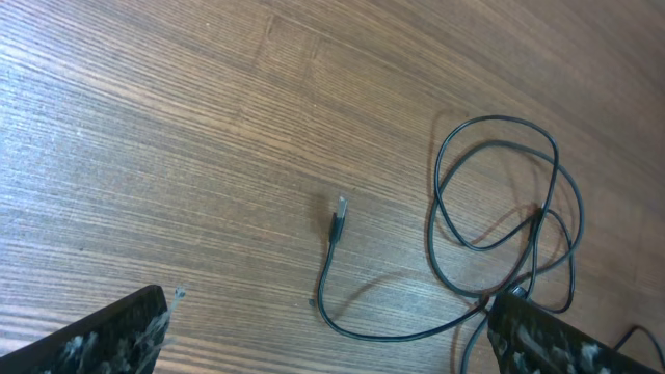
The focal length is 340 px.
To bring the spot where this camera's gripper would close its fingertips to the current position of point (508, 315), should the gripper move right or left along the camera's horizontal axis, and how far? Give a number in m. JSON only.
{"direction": "right", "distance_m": 0.047}

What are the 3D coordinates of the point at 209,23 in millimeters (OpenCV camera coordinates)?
(-82, -109, 222)

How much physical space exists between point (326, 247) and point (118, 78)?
16.9 centimetres

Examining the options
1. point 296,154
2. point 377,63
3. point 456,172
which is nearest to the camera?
point 296,154

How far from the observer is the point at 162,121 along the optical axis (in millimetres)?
206

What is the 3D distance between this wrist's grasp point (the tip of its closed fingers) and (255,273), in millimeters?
137

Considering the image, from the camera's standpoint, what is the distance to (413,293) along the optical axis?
0.268m

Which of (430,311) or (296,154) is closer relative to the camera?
(296,154)

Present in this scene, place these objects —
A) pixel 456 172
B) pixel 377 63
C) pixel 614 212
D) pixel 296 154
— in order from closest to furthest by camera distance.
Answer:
pixel 296 154 < pixel 377 63 < pixel 456 172 < pixel 614 212

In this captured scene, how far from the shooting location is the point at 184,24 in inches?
8.48

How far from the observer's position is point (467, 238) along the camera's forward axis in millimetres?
295

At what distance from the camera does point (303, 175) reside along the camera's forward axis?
0.786 feet

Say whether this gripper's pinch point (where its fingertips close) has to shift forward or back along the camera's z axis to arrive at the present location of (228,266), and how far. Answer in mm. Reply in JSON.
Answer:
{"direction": "forward", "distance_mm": 119}

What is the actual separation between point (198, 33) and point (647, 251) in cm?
53.8

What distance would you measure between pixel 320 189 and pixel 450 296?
0.479 ft

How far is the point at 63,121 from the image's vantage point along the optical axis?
18.6 centimetres

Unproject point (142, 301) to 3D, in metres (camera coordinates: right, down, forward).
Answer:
(-0.047, 0.028, 0.083)

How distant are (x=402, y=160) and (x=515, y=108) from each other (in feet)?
0.493

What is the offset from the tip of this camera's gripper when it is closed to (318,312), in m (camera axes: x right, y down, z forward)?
(-0.009, 0.054, 0.141)

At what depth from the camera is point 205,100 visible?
0.217 m

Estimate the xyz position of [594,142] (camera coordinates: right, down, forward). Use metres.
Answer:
(0.300, -0.051, 0.382)

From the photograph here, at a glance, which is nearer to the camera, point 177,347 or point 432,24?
point 177,347

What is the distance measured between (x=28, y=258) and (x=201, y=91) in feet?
0.428

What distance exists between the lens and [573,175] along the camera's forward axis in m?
0.361

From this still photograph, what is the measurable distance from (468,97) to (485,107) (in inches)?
0.90

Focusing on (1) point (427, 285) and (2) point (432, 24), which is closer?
(1) point (427, 285)

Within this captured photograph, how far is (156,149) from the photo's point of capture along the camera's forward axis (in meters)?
0.203
